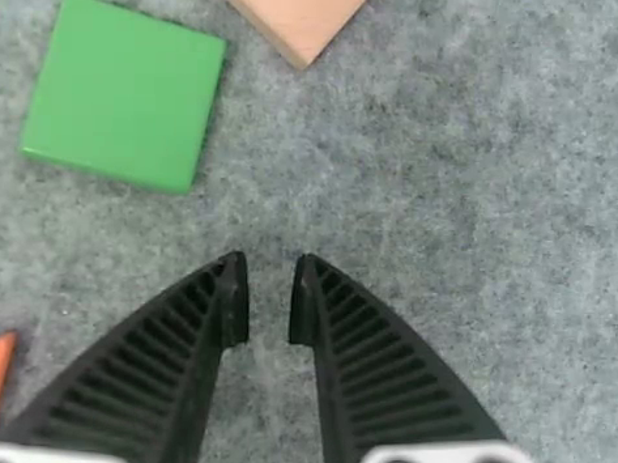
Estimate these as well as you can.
- In Hebrew reading order, which of the green square or the tan triangle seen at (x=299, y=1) would be read last?
= the green square
- To bring the green square horizontally closer to the tan triangle, is moving it leftward in the image the wrong way?
= yes
- Sweeping a ruler's edge bottom-to-top across the picture, which object does it meet first, the green square or the tan triangle?
= the green square
